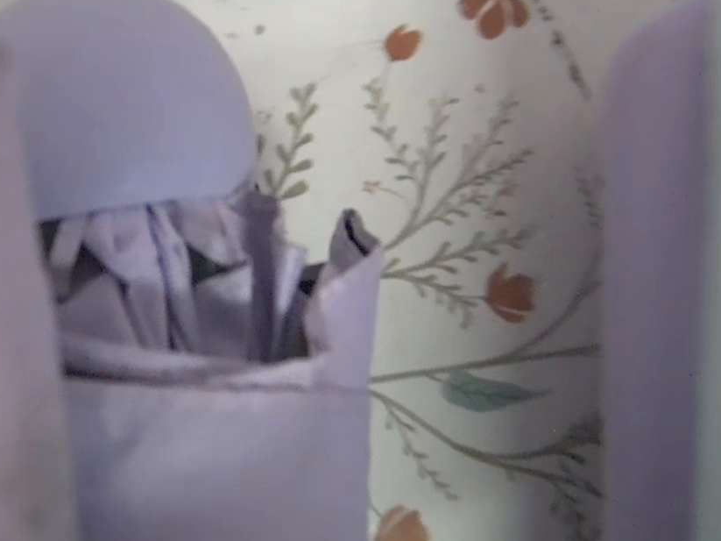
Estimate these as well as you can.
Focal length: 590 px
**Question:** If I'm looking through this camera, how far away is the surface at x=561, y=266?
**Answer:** Roughly 141 mm

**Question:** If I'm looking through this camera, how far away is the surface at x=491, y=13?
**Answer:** Roughly 138 mm

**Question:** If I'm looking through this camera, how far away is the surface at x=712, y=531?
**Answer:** Roughly 94 mm

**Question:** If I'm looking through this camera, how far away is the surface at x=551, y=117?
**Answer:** Roughly 141 mm

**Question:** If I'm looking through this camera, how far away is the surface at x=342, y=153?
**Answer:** Roughly 127 mm

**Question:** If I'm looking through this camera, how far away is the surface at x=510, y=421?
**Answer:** Roughly 137 mm

